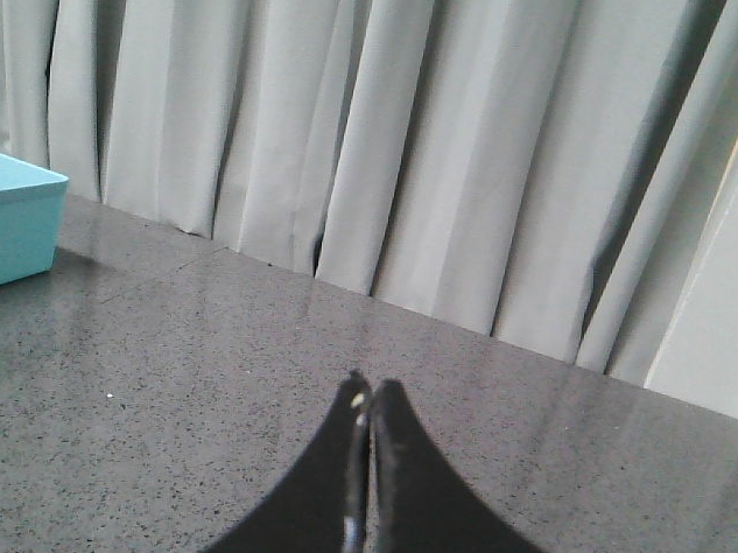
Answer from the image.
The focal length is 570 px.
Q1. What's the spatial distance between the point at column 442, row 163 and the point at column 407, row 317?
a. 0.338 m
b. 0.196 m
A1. b.

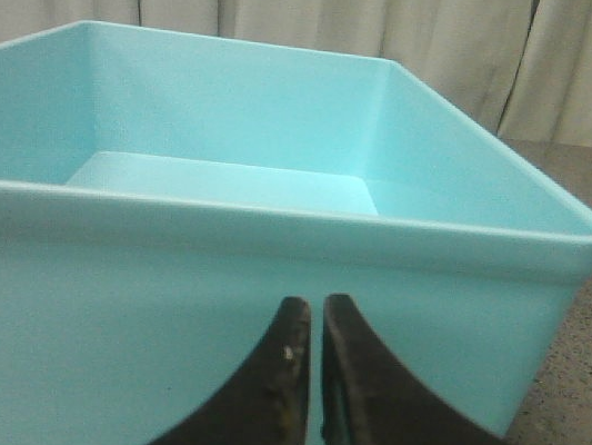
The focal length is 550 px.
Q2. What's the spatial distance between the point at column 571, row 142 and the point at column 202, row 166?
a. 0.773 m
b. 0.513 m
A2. b.

